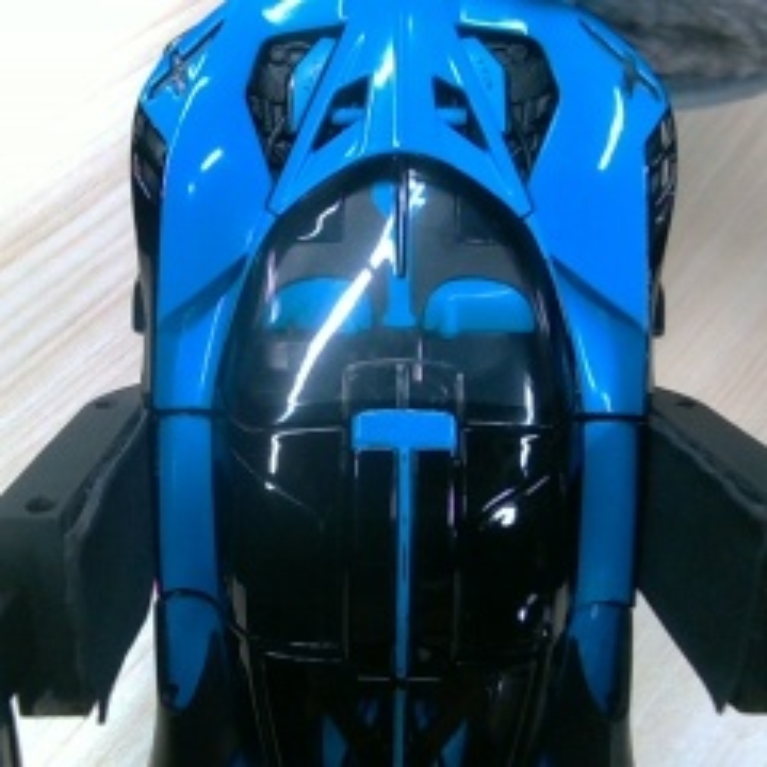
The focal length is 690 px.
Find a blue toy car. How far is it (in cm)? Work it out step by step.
Position in the image: (407, 154)
Edge pixels: (145, 381), (647, 381)
Apparent size = 647 - 145 = 502 px
Real size ≈ 5.7 cm
Depth = focal length · real size / apparent size = 690 · 5.7 / 502 = 7.8 cm
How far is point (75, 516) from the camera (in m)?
0.064
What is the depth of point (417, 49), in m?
0.078
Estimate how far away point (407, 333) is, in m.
0.074
